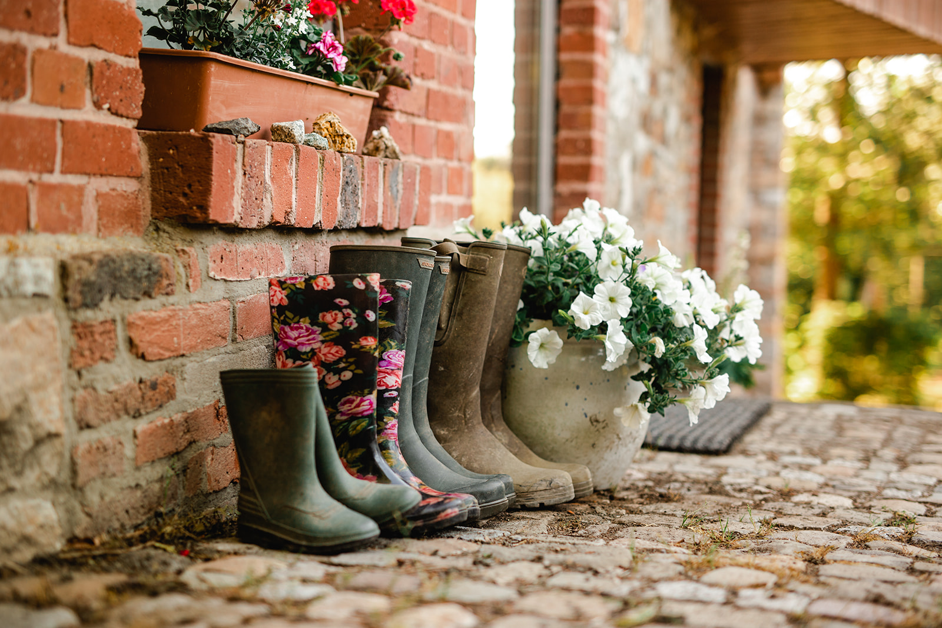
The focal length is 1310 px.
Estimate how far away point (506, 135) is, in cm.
315.2
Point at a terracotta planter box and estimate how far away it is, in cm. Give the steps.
Pixel: (239, 93)
Endpoints: (145, 84), (371, 108)
Apparent size = √((371 − 145)² + (108 − 84)²) = 227 px
Real size ≈ 33.4 cm
Distance from the camera = focal length × real size ÷ apparent size = 1310 × 33.4 ÷ 227 = 192.7 cm
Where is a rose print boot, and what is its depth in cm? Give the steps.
Pixel: (348, 378)
Endpoints: (299, 278), (422, 528)
Apparent size = √((422 − 299)² + (528 − 278)²) = 279 px
Real size ≈ 38.8 cm
Distance from the camera = focal length × real size ÷ apparent size = 1310 × 38.8 ÷ 279 = 182.2 cm
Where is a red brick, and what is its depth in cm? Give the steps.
Pixel: (123, 400)
Endpoints: (75, 414), (175, 386)
Apparent size = √((175 − 75)² + (414 − 386)²) = 104 px
Real size ≈ 13.7 cm
Distance from the camera = focal length × real size ÷ apparent size = 1310 × 13.7 ÷ 104 = 172.6 cm
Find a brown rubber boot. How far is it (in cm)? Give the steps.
Pixel: (467, 376)
Endpoints: (447, 242), (518, 504)
Apparent size = √((518 − 447)² + (504 − 242)²) = 271 px
Real size ≈ 42.6 cm
Distance from the camera = focal length × real size ÷ apparent size = 1310 × 42.6 ÷ 271 = 205.9 cm
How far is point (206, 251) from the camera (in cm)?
186.2
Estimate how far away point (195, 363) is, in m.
1.854
